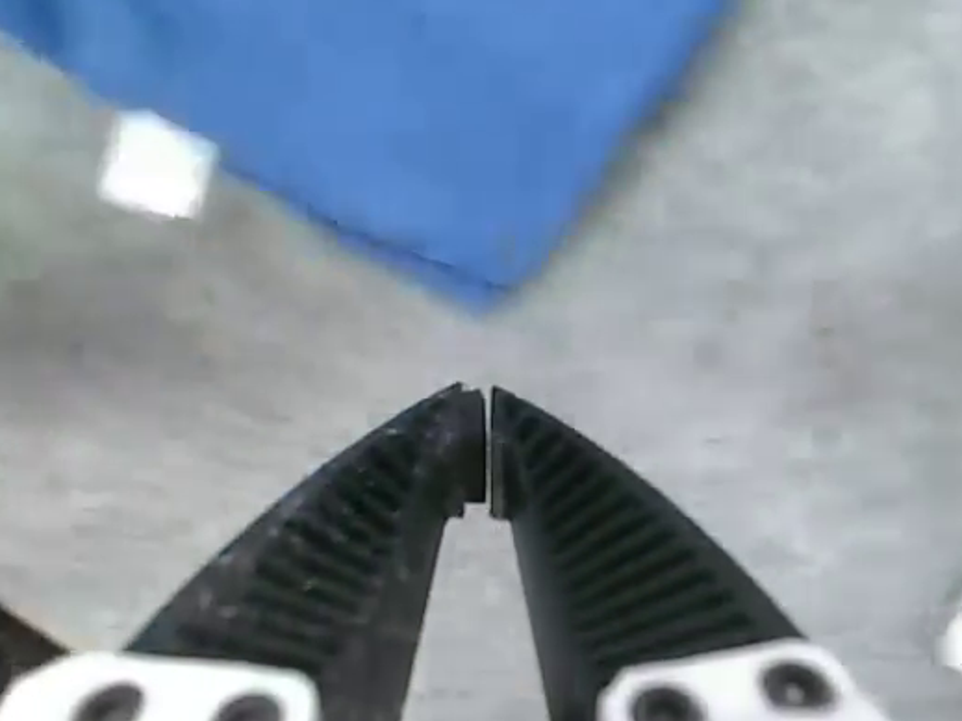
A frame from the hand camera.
Toward which side of the frame must the small white tag be moved to get to the blue cloth at 423,50? Say left or right.
Answer: right
Against the blue cloth at 423,50, is the small white tag down or up in the picture?
Answer: down
Looking at this image, is the small white tag too wide for a gripper whose fingers open to 0.036 m? (Y/N)
Answer: N
